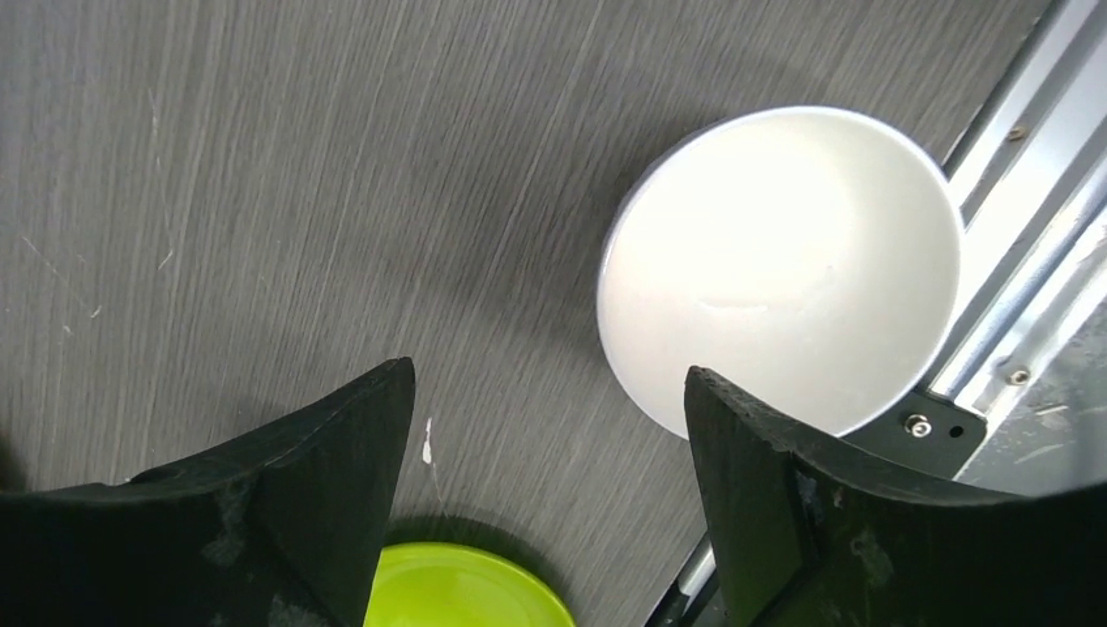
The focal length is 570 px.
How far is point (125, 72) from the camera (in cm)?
22.8
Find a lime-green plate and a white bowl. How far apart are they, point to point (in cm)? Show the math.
Lime-green plate: pixel (444, 584), depth ~ 30.1 cm
White bowl: pixel (782, 255), depth ~ 22.2 cm
Gap in the image plane ~ 22.5 cm
Depth gap = 30.1 - 22.2 = 7.9 cm
Distance = sqrt(gap in the image plane**2 + depth gap**2) = sqrt(22.5**2 + 7.9**2) = 23.8 cm
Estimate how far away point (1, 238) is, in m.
0.254
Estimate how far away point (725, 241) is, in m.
0.226
